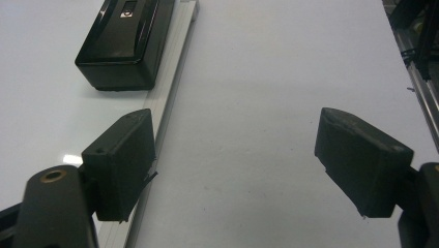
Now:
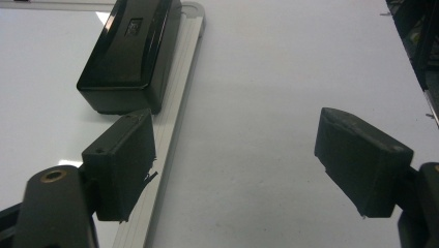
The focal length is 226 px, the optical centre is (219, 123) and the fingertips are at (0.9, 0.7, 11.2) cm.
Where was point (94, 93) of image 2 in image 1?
[91, 68]
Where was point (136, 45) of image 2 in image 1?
[130, 25]
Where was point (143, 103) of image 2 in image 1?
[137, 78]
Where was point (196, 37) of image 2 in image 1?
[188, 20]
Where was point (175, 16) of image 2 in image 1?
[169, 1]
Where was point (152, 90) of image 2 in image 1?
[145, 64]
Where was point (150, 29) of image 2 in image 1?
[144, 9]
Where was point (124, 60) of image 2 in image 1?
[119, 38]
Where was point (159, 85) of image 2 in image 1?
[153, 61]
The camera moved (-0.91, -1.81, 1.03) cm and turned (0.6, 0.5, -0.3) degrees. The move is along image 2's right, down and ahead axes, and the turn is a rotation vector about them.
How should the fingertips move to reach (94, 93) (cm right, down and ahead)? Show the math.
In image 1: (91, 68)
Lens distortion: small
With the camera's turn undone = (91, 68) rotated by (-0.6, -0.5, 0.3) degrees = (89, 70)
Parallax in y = 70 - 93 = -23 px
Pixels from centre = 70 - 123 = -53 px
Depth = (focal length * move down - pixels from centre * move ahead) / parallax = (226 * (-1.81) - (-53) * 1.03) / (-23) = (-409.06 - (-54.59)) / (-23) = -354.47 / (-23) = 15.4 cm
Right of the camera = (x - centre x) * depth / focal length = (94 - 219) * 15.4 / 226 = -8.5 cm
Down from the camera = (y - centre y) * depth / focal length = (93 - 123) * 15.4 / 226 = -2.0 cm
From the fingertips = (right, down, depth) - fingertips = (-8.5, -2.0, 15.4) - (0.9, 0.7, 11.2) = (-9.4, -2.7, 4.2) cm
Would the fingertips close on that exact spot? no
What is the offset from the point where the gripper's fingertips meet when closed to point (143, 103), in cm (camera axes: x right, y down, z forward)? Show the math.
In image 1: (137, 78)
Lens distortion: small
With the camera's turn undone = (137, 78) rotated by (-0.6, -0.5, 0.3) degrees = (135, 80)
Parallax in y = 80 - 103 = -23 px
Pixels from centre = 80 - 123 = -43 px
Depth = (focal length * move down - pixels from centre * move ahead) / parallax = (226 * (-1.81) - (-43) * 1.03) / (-23) = (-409.06 - (-44.29)) / (-23) = -364.77 / (-23) = 15.9 cm
Right of the camera = (x - centre x) * depth / focal length = (143 - 219) * 15.9 / 226 = -5.3 cm
Down from the camera = (y - centre y) * depth / focal length = (103 - 123) * 15.9 / 226 = -1.4 cm
From the fingertips = (right, down, depth) - fingertips = (-5.3, -1.4, 15.9) - (0.9, 0.7, 11.2) = (-6.2, -2.1, 4.7) cm
Would the fingertips close on that exact spot? no
